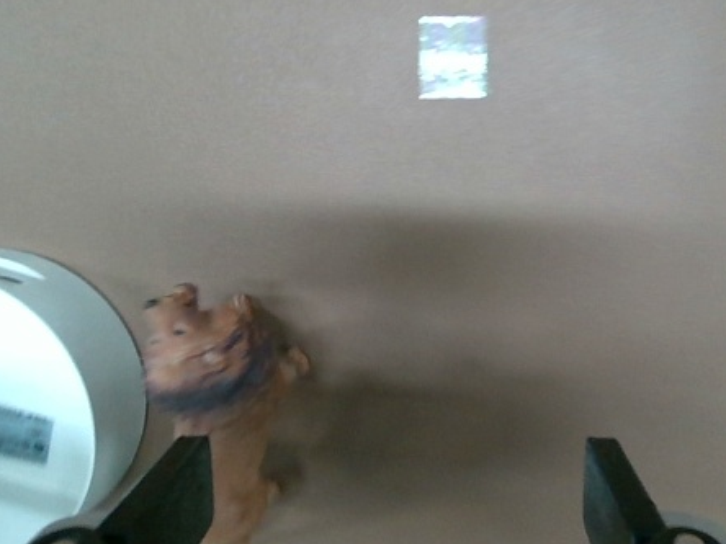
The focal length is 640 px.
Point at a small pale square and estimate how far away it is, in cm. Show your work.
Position in the image: (452, 54)
Endpoints: (452, 17), (452, 98)
Size in pixels = 98 - 17 = 81 px
Actual size ≈ 2.9 cm
Distance from the camera = focal length · actual size / size in pixels = 640 · 2.9 / 81 = 22.9 cm
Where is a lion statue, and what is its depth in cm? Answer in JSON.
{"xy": [221, 410], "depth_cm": 17.7}
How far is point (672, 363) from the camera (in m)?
0.240
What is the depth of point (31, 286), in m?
0.218
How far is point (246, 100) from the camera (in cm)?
23.3
